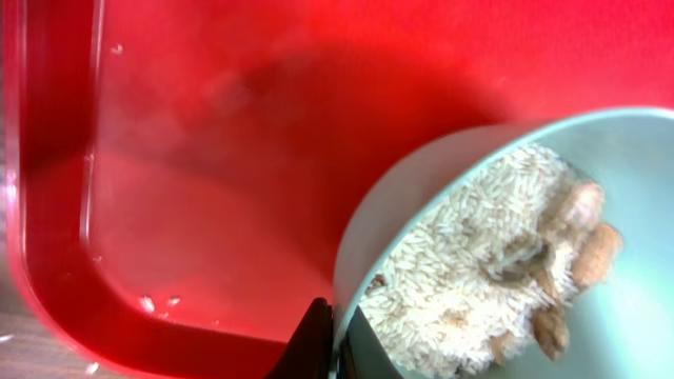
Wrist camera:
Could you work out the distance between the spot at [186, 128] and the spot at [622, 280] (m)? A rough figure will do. 0.16 meters
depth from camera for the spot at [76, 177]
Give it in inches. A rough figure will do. 4 inches
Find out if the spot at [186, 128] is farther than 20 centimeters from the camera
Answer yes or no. no
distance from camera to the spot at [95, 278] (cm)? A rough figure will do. 12 centimeters
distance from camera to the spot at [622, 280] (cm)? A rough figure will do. 12 centimeters
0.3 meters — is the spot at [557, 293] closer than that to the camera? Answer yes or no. yes
